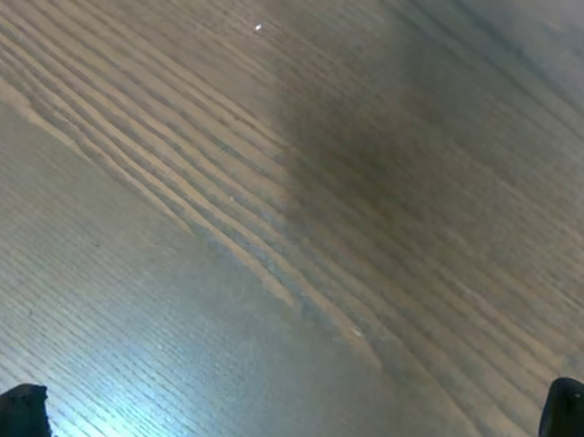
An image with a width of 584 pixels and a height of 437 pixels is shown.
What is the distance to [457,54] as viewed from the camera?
13.31 inches

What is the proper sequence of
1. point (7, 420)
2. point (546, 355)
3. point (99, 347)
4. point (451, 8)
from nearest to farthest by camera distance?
point (7, 420) → point (99, 347) → point (546, 355) → point (451, 8)

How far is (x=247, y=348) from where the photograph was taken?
0.30m

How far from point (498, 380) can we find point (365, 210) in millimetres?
130

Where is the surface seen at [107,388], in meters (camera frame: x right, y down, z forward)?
(-0.105, 0.097, 0.289)

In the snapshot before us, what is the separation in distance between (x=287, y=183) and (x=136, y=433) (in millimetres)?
168

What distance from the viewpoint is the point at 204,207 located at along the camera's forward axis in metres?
0.31

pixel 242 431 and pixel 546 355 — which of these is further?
pixel 546 355

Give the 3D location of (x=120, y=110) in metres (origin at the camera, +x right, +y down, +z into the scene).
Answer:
(-0.104, -0.065, 0.312)

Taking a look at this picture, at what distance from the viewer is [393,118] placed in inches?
12.90

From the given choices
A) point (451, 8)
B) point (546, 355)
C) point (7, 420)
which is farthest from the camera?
point (451, 8)

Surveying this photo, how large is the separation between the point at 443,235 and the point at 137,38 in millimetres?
225

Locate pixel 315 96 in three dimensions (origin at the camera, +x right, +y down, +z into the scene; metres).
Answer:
(0.015, -0.076, 0.325)

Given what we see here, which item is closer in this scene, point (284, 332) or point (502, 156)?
point (284, 332)

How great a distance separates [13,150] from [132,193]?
0.246 ft

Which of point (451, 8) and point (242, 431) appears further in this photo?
point (451, 8)

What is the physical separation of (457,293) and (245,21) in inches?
8.45

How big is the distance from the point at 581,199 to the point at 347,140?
0.15 meters

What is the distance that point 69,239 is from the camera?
29.9cm

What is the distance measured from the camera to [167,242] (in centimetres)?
30.4

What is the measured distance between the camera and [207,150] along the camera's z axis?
31.4 centimetres

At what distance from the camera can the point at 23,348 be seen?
28.8 centimetres

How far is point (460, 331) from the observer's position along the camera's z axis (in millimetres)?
312
